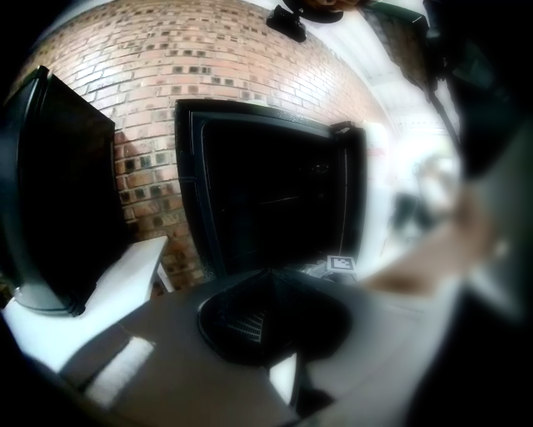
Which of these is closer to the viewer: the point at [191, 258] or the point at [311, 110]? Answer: The point at [191, 258].
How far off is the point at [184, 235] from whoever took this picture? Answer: 482 millimeters.
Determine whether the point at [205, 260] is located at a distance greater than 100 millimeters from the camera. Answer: Yes.
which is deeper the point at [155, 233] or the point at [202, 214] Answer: The point at [155, 233].
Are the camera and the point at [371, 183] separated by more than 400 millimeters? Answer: Yes.
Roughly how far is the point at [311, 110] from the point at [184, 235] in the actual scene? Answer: 1056 millimeters.
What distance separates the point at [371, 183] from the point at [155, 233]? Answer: 1298 millimeters.
